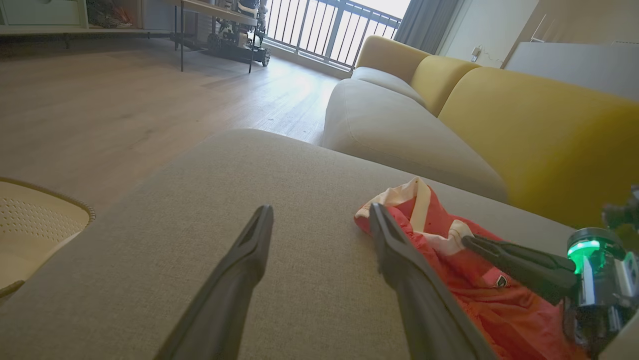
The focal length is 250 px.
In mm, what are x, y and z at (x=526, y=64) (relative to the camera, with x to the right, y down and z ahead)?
(1206, -632, 1360)

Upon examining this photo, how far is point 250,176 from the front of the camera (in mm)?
345

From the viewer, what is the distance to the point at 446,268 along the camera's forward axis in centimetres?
24.6

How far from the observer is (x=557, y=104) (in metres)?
0.723

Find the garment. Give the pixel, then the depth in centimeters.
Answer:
(449, 250), 23.7 centimeters

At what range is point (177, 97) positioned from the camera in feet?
4.573

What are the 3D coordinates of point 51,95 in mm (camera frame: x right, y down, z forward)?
(-1229, -364, 1059)

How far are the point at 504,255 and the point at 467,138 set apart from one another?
3.510 feet

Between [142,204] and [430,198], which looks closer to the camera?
[142,204]

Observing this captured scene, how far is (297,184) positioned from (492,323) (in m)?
0.260

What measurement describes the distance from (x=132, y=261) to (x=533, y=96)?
3.837 ft

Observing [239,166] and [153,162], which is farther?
[153,162]

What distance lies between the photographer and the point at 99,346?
155 millimetres

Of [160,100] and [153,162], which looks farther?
[160,100]

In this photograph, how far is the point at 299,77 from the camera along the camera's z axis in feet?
8.573

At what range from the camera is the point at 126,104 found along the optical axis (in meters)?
1.180

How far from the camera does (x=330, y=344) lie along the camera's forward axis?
0.188 metres

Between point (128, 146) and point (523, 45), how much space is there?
2166mm
